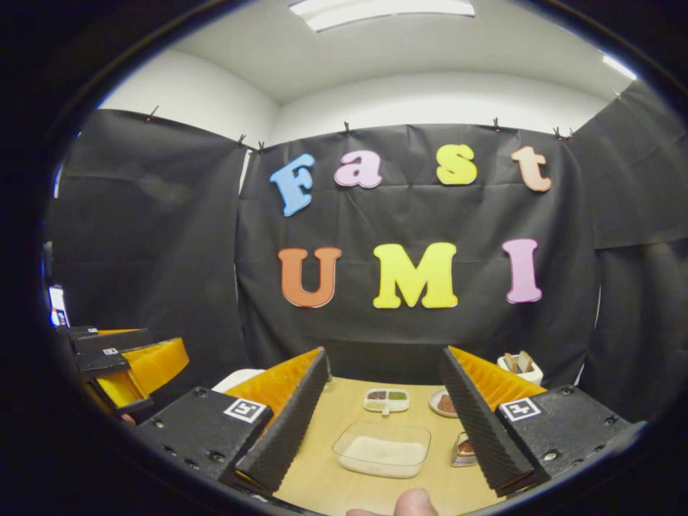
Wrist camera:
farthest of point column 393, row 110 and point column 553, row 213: point column 393, row 110
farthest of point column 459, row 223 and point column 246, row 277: point column 246, row 277
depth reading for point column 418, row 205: 97.3 centimetres
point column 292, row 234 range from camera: 111.0 centimetres
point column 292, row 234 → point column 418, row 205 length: 61.6 centimetres
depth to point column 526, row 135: 81.4 centimetres
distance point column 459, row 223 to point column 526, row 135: 81.9 centimetres
